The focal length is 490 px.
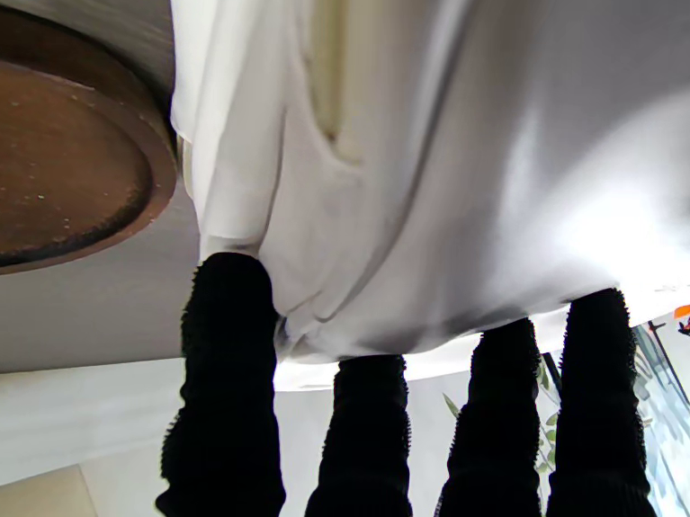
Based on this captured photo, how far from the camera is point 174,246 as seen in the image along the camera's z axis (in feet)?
0.813

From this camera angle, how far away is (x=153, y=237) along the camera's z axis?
23.2 cm

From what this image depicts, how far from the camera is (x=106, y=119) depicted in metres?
0.137

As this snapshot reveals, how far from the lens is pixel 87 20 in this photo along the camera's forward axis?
0.125 m

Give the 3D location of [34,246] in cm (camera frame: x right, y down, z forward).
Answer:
(-10.5, -0.4, 18.5)

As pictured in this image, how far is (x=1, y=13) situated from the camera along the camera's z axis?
0.119 m

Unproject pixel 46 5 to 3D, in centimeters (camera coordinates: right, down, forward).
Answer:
(-6.4, -5.5, 12.0)

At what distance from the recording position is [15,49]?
0.380 feet

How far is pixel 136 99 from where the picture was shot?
0.451 feet

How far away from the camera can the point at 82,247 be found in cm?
19.1

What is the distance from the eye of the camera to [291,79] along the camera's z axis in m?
0.065
